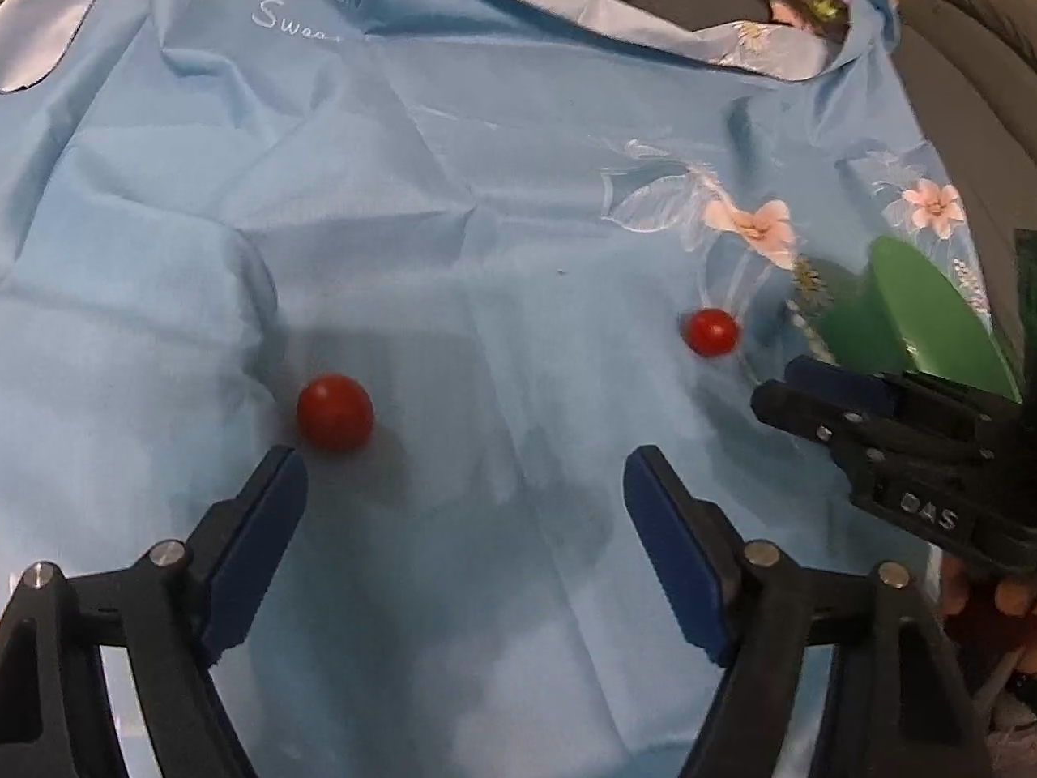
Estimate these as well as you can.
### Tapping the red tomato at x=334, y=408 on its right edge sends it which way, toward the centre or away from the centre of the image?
away from the centre

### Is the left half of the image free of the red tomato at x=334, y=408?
no

